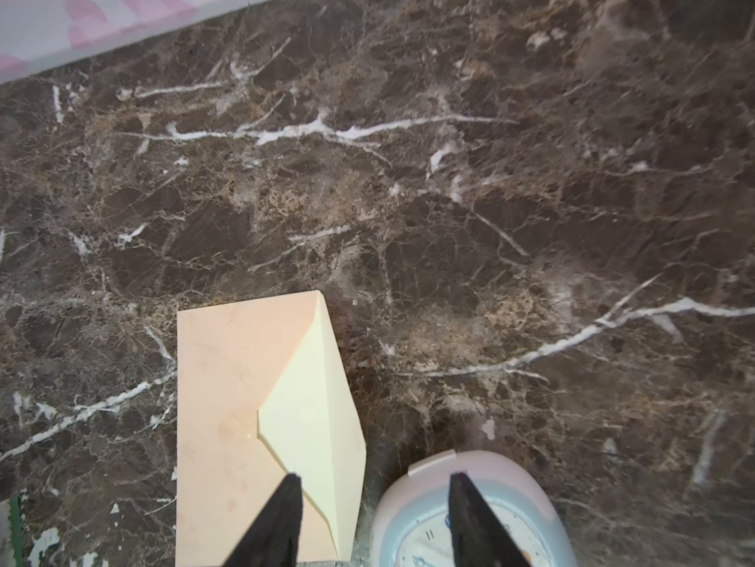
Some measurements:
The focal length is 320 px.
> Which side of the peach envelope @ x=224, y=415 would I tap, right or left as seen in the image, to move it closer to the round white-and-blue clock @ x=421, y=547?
left
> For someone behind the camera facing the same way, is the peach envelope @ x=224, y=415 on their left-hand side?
yes
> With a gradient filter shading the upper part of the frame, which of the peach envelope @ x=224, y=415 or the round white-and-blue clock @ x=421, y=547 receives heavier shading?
the peach envelope
